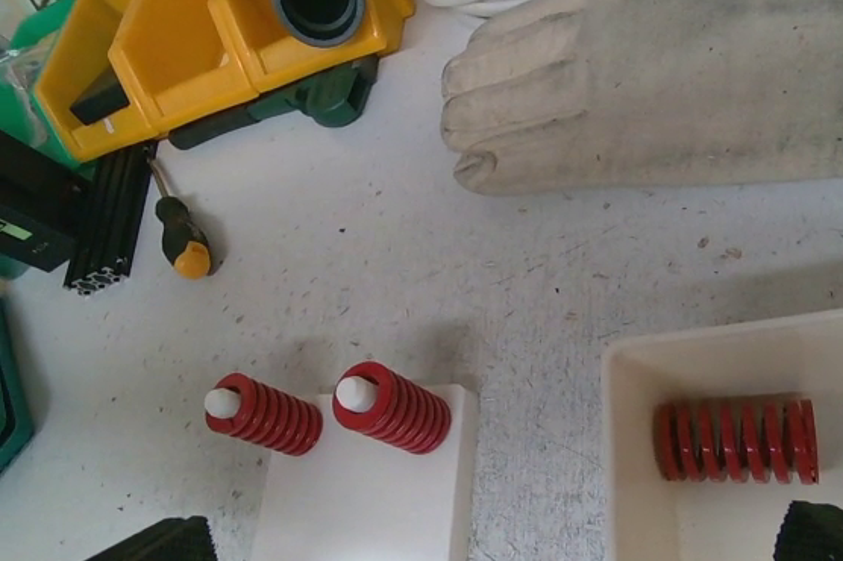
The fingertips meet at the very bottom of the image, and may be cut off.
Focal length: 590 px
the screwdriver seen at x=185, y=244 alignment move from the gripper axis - 0.217 m to the left; 0.057 m down
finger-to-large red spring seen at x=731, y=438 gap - 0.138 m
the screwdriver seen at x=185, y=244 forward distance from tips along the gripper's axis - 0.329 m
